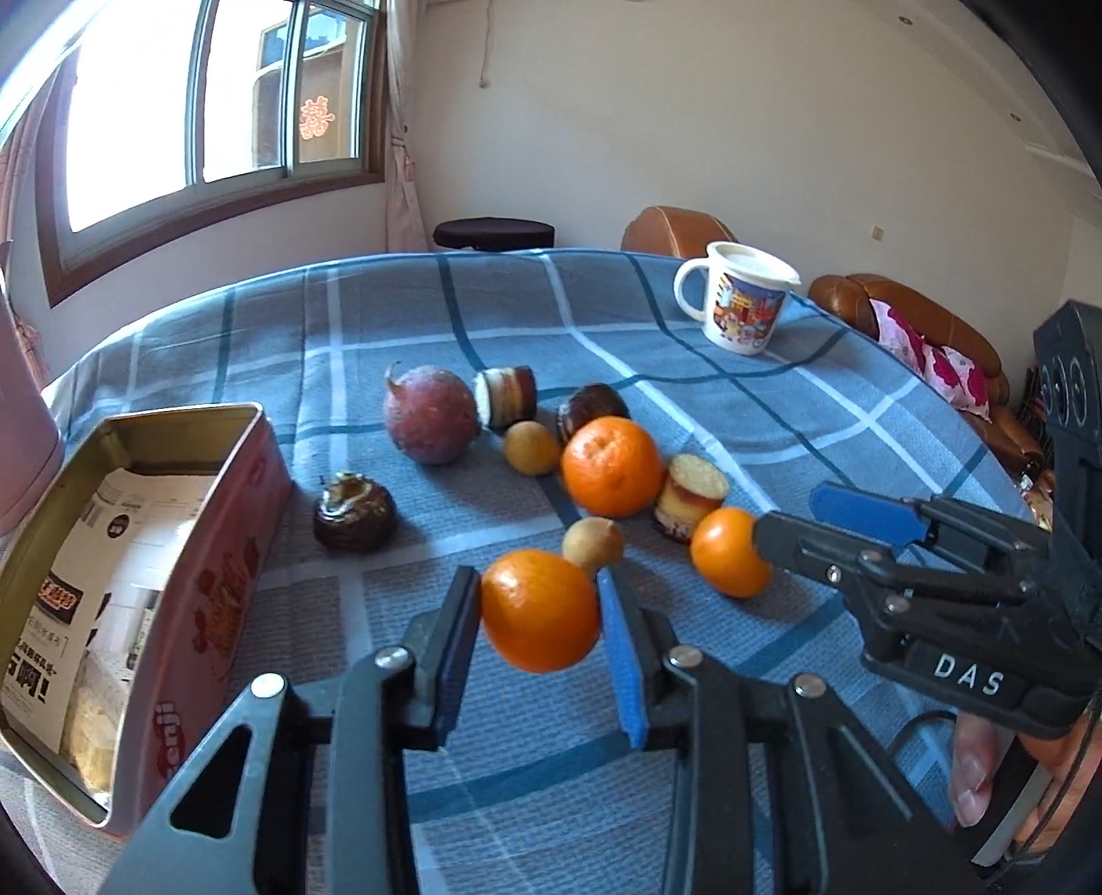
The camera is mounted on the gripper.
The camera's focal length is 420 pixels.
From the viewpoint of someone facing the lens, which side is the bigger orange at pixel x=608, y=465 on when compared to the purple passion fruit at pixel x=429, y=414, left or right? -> left
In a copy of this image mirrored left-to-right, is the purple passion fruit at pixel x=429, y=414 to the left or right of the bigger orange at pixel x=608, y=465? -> right
